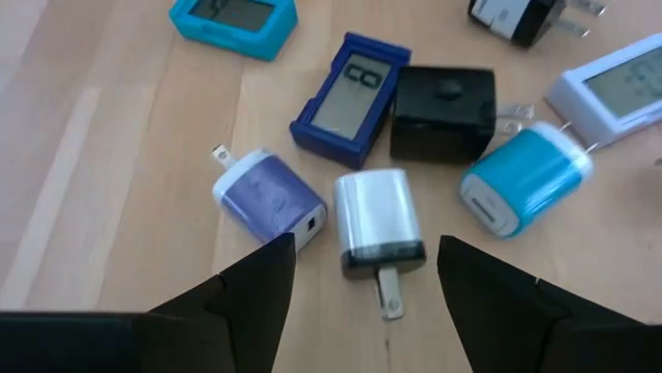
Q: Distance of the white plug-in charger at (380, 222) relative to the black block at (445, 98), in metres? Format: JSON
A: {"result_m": 0.056}
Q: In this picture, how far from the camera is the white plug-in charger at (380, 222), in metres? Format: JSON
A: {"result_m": 0.115}
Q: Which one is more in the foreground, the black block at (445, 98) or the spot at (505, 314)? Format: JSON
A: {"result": "spot at (505, 314)"}
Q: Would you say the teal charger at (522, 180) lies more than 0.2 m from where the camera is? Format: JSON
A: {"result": false}
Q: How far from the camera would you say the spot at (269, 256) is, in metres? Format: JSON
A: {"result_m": 0.085}
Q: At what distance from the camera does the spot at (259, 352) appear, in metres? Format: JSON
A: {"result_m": 0.074}
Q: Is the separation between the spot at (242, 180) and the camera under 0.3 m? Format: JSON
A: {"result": true}
